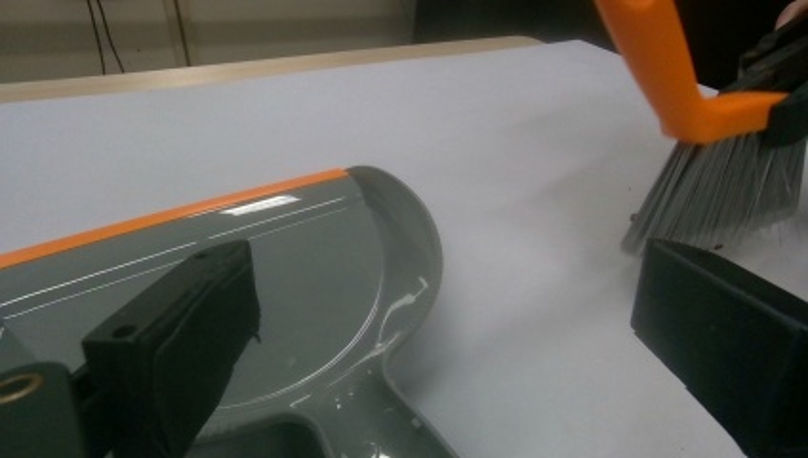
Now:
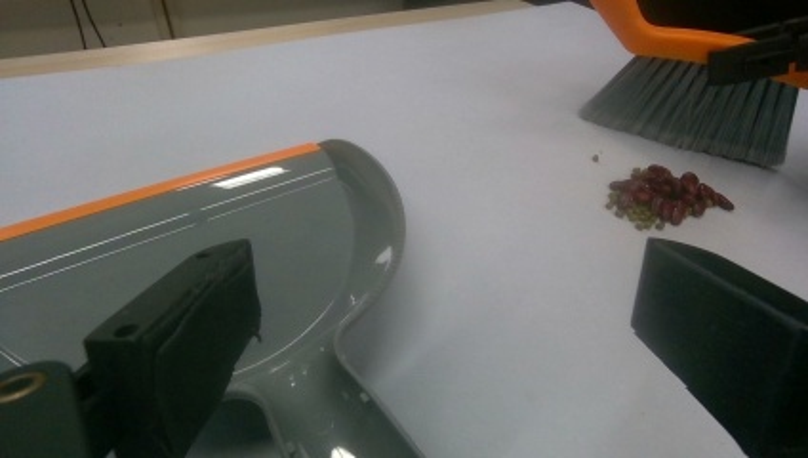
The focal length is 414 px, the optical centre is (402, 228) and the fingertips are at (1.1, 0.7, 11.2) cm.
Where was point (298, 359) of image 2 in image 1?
[344, 381]
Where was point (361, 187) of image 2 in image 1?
[387, 215]
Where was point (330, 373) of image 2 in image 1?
[376, 395]
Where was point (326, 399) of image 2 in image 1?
[373, 424]
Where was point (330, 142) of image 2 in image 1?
[357, 168]
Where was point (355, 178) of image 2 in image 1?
[382, 205]
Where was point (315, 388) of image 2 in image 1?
[361, 409]
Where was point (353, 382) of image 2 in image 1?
[402, 406]
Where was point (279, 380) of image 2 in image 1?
[325, 401]
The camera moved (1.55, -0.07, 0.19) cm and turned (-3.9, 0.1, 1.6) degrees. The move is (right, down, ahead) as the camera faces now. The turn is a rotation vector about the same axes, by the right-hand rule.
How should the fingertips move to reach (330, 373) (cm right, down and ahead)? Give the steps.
Same point in image 1: (376, 395)
Lens distortion: small
Without the rotation = (376, 395) rotated by (3.9, -0.1, -1.6) degrees = (380, 364)
Parallax in x = 380 - 330 = 50 px
Pixels from centre = 380 - 402 = -22 px
Depth = (focal length * move right - pixels from centre * move ahead) / parallax = (414 * 1.55 - (-22) * 0.19) / 50 = (641.7 - (-4.18)) / 50 = 645.88 / 50 = 12.9 cm
Right of the camera = (x - centre x) * depth / focal length = (330 - 402) * 12.9 / 414 = -2.2 cm
Down from the camera = (y - centre y) * depth / focal length = (373 - 228) * 12.9 / 414 = 4.5 cm
Offset = (right, down, depth) - fingertips = (-2.2, 4.5, 12.9) - (1.1, 0.7, 11.2) = (-3.3, 3.8, 1.7) cm
Is that point where the fingertips would close? no
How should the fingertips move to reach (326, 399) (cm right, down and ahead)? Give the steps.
Same point in image 1: (373, 424)
Lens distortion: small
Without the rotation = (373, 424) rotated by (3.9, -0.1, -1.6) degrees = (378, 391)
Parallax in x = 378 - 326 = 52 px
Pixels from centre = 378 - 402 = -24 px
Depth = (focal length * move right - pixels from centre * move ahead) / parallax = (414 * 1.55 - (-24) * 0.19) / 52 = (641.7 - (-4.56)) / 52 = 646.26 / 52 = 12.4 cm
Right of the camera = (x - centre x) * depth / focal length = (326 - 402) * 12.4 / 414 = -2.3 cm
Down from the camera = (y - centre y) * depth / focal length = (399 - 228) * 12.4 / 414 = 5.1 cm
Offset = (right, down, depth) - fingertips = (-2.3, 5.1, 12.4) - (1.1, 0.7, 11.2) = (-3.4, 4.4, 1.2) cm
Is that point where the fingertips would close? no
